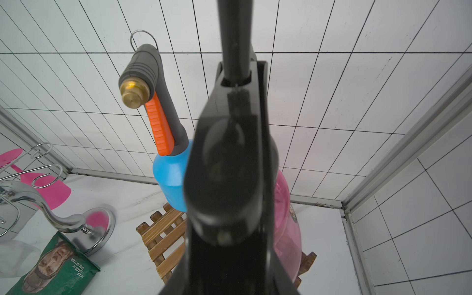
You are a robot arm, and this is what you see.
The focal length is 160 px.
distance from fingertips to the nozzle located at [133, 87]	0.125 metres
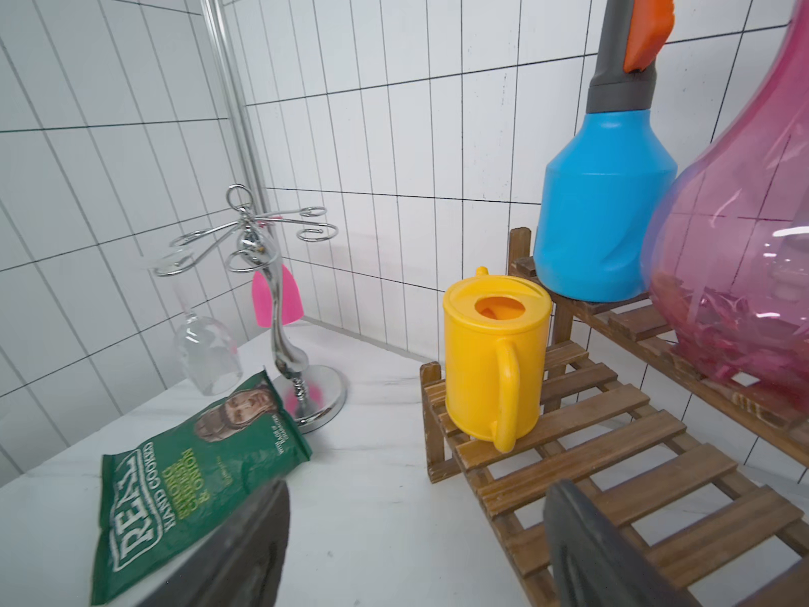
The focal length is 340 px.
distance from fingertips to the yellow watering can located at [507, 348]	0.180 metres
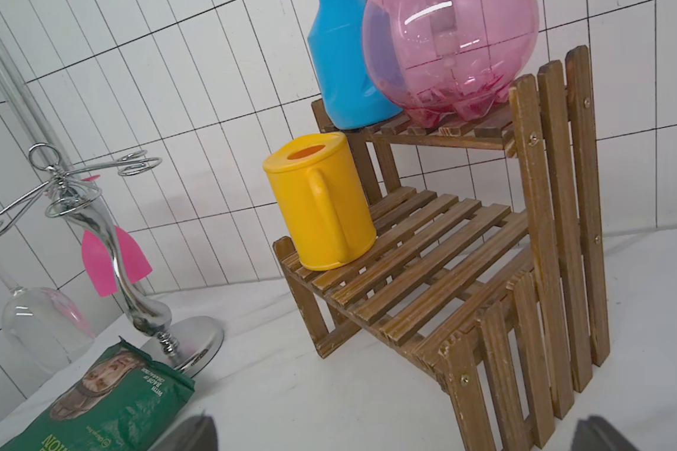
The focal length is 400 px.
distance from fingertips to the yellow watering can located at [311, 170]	0.317 metres
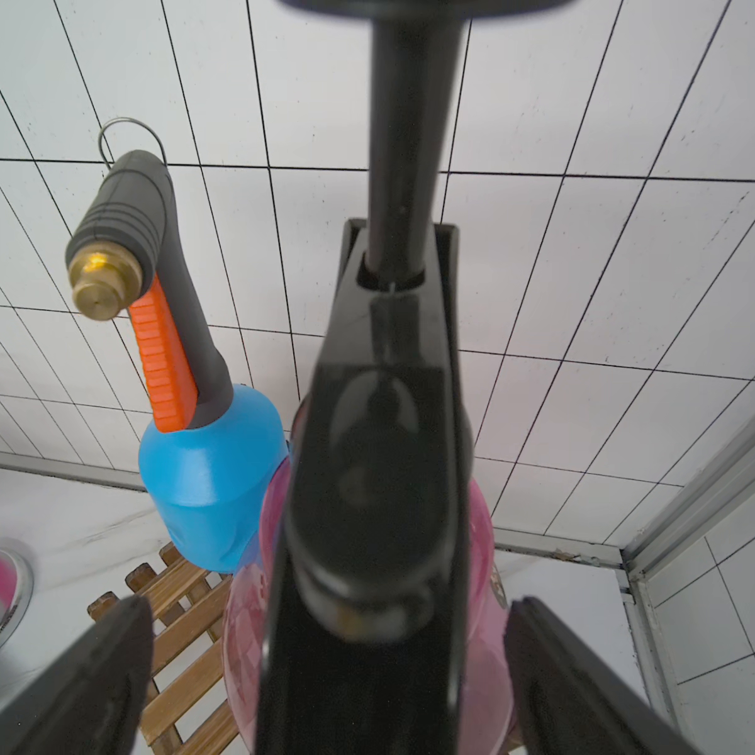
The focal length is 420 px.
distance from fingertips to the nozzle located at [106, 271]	0.113 metres
